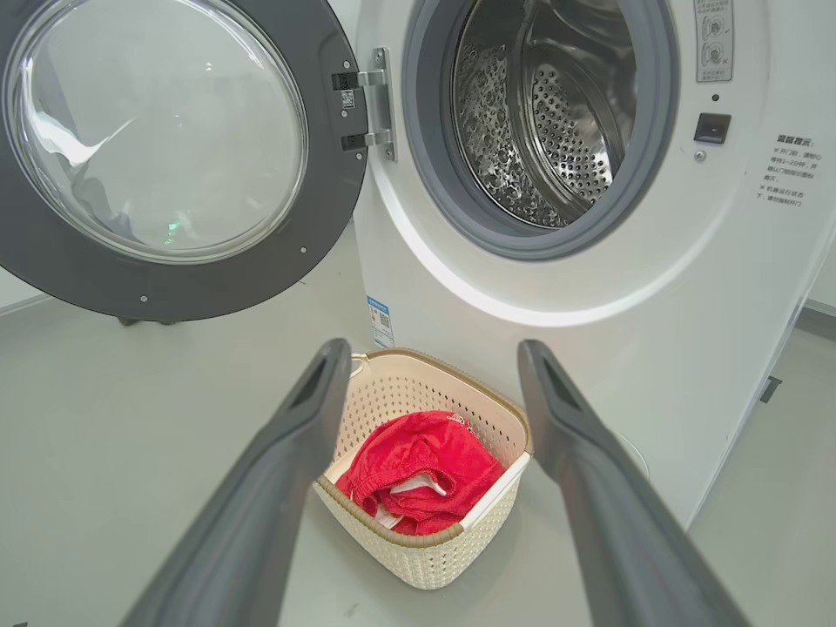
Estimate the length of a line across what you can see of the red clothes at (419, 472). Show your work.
Real size ≈ 14.3 cm
Edge pixels: (385, 512), (466, 420)
Size in the image = √((466 - 385)² + (512 - 420)²) = 123 px
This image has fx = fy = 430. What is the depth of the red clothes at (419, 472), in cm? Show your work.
Distance from the camera = focal length × real size / size in the image = 430 × 14.3 / 123 = 50.0 cm
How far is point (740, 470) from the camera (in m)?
0.57
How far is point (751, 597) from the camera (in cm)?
43.5
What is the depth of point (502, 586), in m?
0.46
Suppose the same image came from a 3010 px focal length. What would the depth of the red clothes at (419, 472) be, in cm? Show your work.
Distance from the camera = focal length × real size / size in the image = 3010 × 14.3 / 123 = 349.9 cm
